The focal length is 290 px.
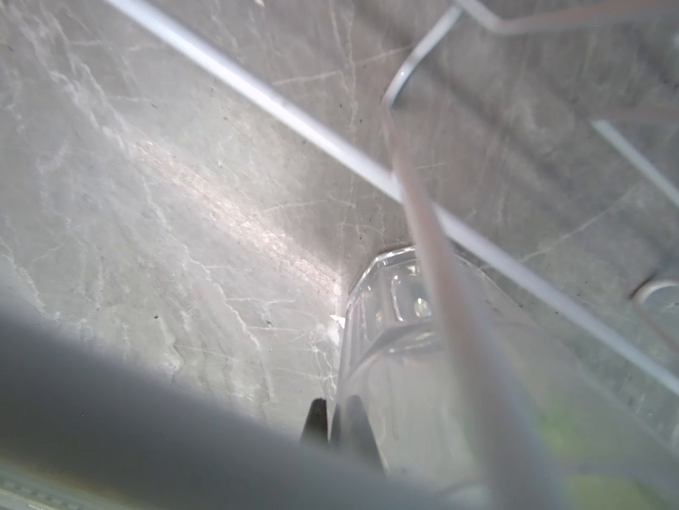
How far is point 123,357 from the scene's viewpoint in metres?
0.159

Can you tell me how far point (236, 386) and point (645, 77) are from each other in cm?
22.5

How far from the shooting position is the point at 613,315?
144 millimetres

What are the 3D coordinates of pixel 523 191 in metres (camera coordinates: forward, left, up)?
(0.119, -0.078, 0.025)

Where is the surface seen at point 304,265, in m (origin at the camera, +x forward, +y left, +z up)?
(0.135, 0.016, -0.004)

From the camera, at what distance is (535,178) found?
11.7cm

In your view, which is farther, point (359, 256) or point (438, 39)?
point (359, 256)

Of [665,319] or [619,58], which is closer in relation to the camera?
[619,58]

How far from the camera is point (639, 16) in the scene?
0.094m

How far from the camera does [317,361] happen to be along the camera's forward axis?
0.158 m

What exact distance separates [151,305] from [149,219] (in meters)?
0.043

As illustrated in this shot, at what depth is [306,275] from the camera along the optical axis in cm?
13.7

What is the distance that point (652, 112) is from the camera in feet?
0.347

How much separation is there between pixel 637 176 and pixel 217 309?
0.640 feet

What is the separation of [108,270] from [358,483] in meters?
0.141

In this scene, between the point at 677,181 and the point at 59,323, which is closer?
the point at 677,181

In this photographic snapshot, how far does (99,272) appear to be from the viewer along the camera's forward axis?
5.40 inches

